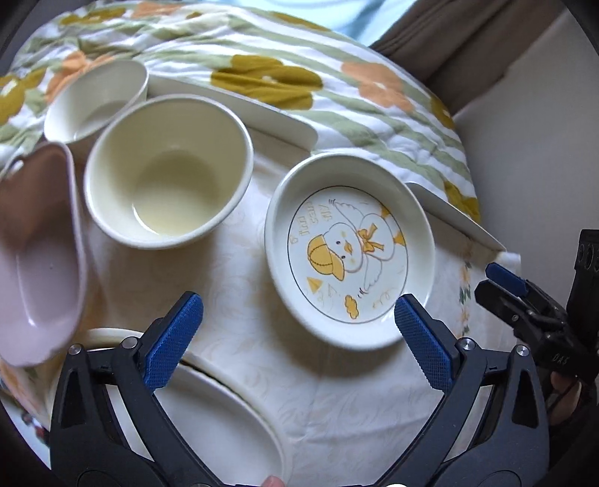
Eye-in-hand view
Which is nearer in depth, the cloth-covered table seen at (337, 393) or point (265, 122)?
The cloth-covered table seen at (337, 393).

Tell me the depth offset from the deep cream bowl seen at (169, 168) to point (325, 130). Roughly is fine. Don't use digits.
Thirty-two centimetres.

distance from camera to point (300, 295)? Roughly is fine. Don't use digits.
Eighteen centimetres.

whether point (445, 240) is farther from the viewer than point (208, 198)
Yes.

